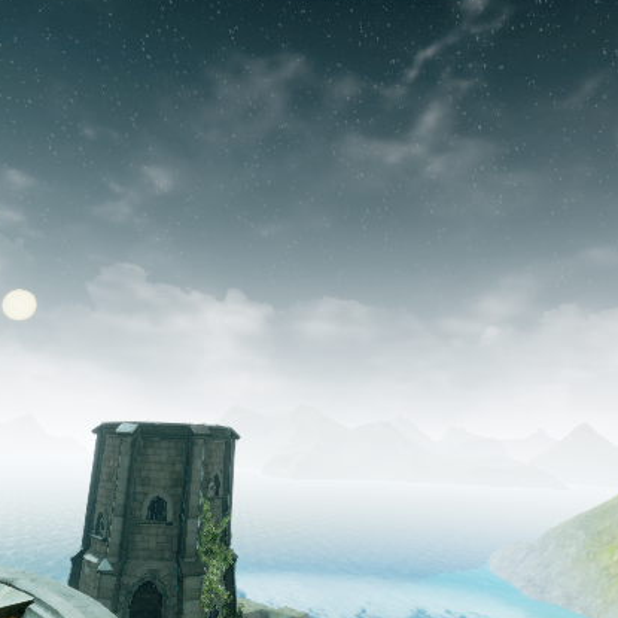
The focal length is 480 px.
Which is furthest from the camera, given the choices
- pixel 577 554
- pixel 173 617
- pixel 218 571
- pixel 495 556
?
pixel 495 556

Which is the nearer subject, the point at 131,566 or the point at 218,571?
the point at 131,566

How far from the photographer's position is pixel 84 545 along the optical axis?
73.2 feet

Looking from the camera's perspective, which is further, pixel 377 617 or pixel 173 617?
pixel 377 617

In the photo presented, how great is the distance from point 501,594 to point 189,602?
53.1 metres

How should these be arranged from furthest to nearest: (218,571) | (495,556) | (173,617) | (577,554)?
(495,556)
(577,554)
(218,571)
(173,617)

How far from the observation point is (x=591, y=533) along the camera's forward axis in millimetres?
62341

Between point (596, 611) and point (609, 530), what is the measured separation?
11.3 meters

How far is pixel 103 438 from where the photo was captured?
2361 centimetres

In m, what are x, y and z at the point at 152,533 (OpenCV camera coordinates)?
(-7.09, 9.77, 21.08)

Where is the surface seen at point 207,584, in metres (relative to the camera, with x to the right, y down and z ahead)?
(-4.74, 12.01, 21.71)

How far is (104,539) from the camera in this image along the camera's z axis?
21182 millimetres

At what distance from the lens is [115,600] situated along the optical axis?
19881 mm

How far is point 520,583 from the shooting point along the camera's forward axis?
63350 millimetres

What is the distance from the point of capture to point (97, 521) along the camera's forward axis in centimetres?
2212

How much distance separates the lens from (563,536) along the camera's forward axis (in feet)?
214

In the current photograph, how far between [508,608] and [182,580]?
162ft

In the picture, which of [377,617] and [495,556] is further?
[495,556]

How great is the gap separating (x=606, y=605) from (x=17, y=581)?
6254 cm

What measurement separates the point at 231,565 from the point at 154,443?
23.3ft

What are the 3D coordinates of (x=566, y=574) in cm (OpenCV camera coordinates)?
(2754, 2905, 6017)

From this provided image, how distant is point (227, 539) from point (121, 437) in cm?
690

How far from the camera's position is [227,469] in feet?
81.4
